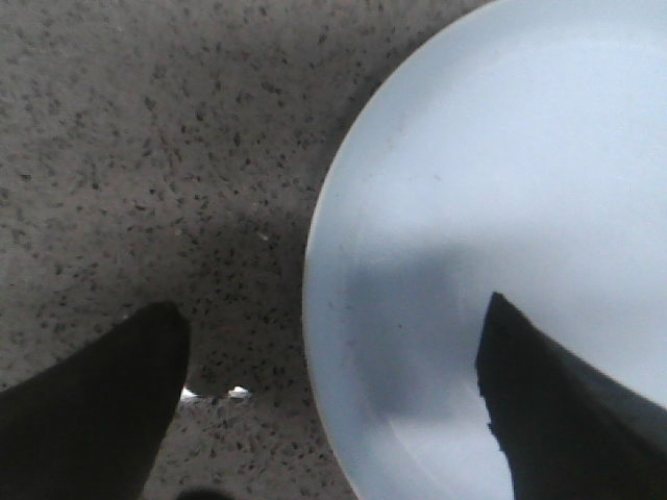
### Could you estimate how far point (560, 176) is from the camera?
16.2 centimetres

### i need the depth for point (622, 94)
16.3 centimetres

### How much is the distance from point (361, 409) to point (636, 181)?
11.1 centimetres

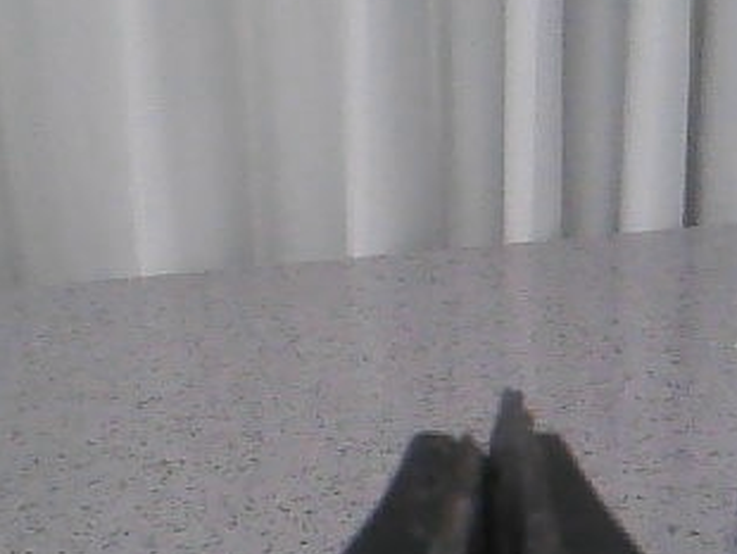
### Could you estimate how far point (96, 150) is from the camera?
74.1 centimetres

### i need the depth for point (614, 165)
80.8 centimetres

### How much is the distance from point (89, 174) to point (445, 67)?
23.7 centimetres

